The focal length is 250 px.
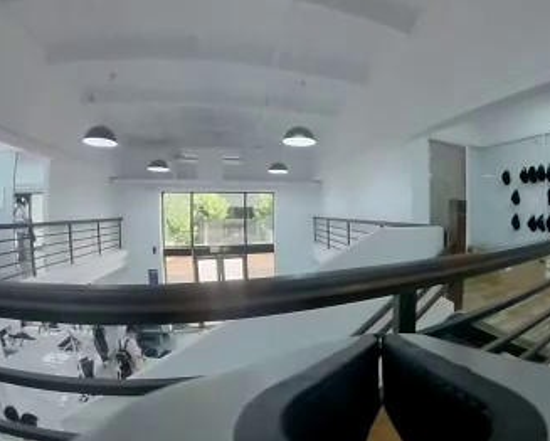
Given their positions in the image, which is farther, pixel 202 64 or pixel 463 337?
pixel 202 64

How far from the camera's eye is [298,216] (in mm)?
6974

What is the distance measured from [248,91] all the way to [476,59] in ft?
13.85

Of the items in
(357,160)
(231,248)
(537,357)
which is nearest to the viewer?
(537,357)

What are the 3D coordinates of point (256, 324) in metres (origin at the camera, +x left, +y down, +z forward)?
(0.177, 0.821, 2.058)

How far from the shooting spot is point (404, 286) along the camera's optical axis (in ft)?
1.96

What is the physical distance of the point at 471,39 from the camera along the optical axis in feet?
5.60

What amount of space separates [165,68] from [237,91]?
1418 millimetres

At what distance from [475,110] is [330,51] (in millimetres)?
2577

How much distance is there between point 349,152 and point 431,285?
4628 mm

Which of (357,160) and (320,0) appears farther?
(357,160)

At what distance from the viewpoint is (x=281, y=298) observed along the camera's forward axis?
558mm

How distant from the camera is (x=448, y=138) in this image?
3.31 meters

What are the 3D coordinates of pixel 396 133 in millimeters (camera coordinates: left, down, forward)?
(-1676, -1286, 3263)

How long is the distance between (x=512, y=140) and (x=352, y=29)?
3.08 metres

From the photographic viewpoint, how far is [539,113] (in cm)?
190.7

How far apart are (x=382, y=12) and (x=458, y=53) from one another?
1.20 metres

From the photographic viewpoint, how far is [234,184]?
674.5 centimetres

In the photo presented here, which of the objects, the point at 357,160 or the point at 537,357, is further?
the point at 357,160

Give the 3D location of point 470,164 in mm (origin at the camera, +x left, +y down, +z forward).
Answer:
(-3253, -1004, 3404)

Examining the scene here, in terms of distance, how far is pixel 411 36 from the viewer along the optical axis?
264.0cm

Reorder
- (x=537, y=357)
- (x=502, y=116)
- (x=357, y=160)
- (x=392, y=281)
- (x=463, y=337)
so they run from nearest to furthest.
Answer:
(x=392, y=281)
(x=537, y=357)
(x=463, y=337)
(x=502, y=116)
(x=357, y=160)

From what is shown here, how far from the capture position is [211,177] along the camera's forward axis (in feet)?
21.17
